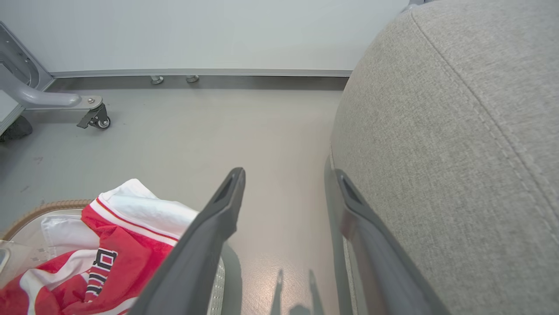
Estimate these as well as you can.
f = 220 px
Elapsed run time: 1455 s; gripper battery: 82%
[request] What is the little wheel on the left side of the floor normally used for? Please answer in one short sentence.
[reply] It lets the thing it is attached to roll across the floor.
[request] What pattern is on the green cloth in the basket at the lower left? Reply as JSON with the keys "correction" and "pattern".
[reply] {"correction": "The cloth is red and white, not green", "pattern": "stripes and dark lettering"}
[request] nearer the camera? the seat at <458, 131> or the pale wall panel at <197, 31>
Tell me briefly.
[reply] That's the seat.
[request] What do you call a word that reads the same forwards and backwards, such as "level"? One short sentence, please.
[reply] A word that reads the same both ways is called a palindrome.
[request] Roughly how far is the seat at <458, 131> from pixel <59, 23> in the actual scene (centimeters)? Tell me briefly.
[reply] It's about 78.4 centimetres.
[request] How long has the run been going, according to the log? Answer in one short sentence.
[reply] The run has been going for 1455 seconds.
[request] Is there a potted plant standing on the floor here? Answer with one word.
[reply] No
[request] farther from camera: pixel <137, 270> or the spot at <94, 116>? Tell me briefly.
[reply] It would be the spot at <94, 116>.
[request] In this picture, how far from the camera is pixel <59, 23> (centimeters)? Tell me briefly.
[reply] Its depth is about 47.5 centimetres.
